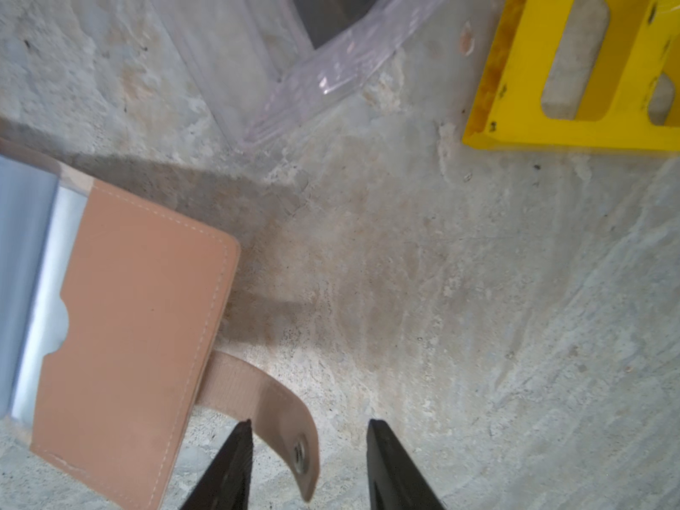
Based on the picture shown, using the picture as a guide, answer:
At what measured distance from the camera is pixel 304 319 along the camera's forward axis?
0.14m

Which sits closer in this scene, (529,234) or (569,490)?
(529,234)

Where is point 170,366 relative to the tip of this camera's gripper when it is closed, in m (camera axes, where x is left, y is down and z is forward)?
(0.049, -0.020, 0.003)

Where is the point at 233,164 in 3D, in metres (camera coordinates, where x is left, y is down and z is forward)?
(0.046, -0.036, 0.120)

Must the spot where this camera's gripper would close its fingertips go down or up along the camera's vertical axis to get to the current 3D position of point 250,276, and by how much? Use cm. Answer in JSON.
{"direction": "up", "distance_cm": 4.7}

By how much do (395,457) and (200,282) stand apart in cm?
7.6

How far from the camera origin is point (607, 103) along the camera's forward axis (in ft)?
0.48

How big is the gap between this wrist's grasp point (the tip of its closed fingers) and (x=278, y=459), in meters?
0.07

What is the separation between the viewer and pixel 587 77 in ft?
0.52

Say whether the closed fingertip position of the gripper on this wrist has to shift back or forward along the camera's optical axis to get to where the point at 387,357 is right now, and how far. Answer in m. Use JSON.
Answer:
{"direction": "forward", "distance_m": 0.060}

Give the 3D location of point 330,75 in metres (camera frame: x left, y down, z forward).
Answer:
(0.005, -0.071, 0.127)

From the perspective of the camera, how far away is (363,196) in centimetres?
13.7

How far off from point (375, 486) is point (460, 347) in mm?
100

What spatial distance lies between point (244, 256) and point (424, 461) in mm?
149

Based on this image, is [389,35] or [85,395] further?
[389,35]

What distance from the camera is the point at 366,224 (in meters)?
0.14

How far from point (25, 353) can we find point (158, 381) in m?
0.06

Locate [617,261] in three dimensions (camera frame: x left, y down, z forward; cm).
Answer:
(-15.5, 0.4, 17.9)

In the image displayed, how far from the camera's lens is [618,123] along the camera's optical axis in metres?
0.15

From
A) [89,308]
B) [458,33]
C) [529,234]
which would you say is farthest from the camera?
[529,234]

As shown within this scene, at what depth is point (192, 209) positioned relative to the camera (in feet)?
0.39

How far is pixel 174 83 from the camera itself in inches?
4.39

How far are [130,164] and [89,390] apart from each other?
0.273 feet

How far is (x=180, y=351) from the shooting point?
93 millimetres

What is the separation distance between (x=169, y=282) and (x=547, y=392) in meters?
0.21

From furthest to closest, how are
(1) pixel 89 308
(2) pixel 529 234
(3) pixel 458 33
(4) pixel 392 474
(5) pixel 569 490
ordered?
(5) pixel 569 490 → (2) pixel 529 234 → (3) pixel 458 33 → (1) pixel 89 308 → (4) pixel 392 474

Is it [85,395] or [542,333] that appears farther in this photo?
[542,333]
